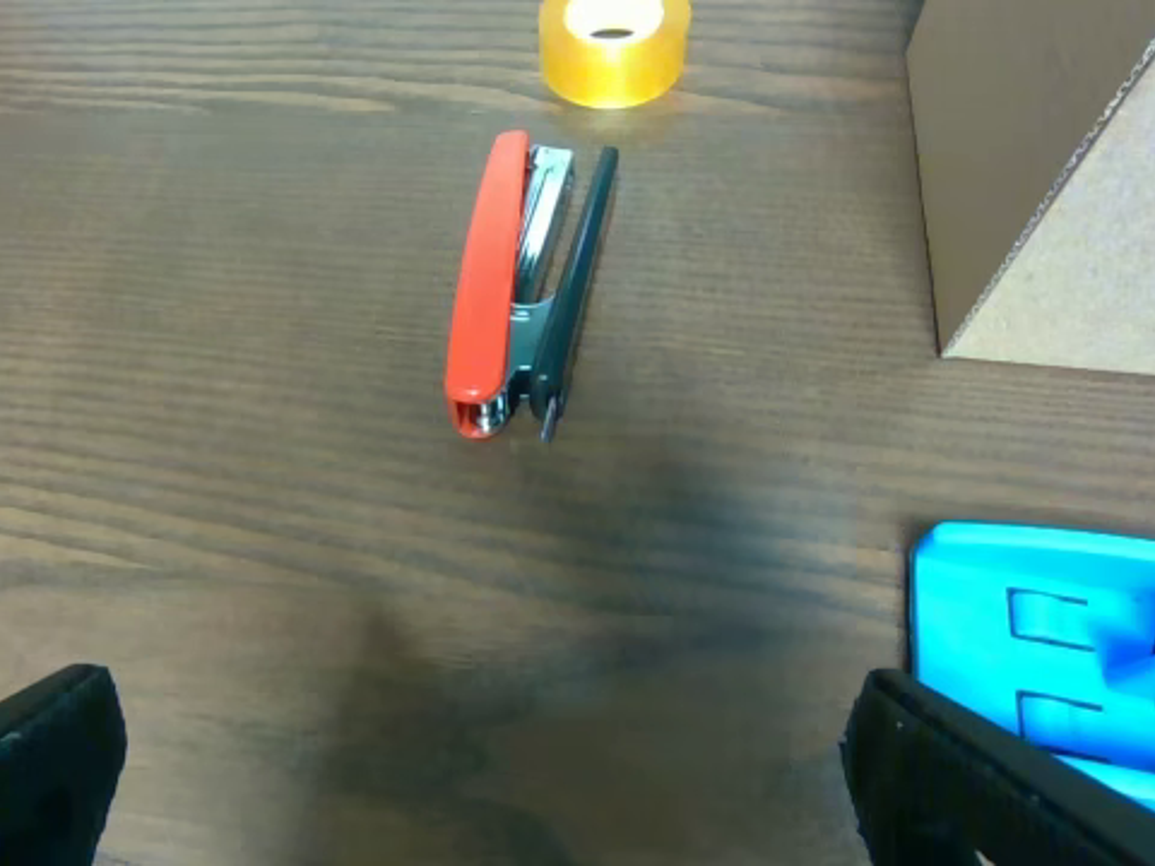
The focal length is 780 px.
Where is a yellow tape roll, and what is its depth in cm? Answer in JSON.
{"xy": [612, 39], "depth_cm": 25.6}
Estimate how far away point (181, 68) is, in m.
0.31
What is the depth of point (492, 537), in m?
0.20
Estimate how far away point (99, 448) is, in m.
0.22
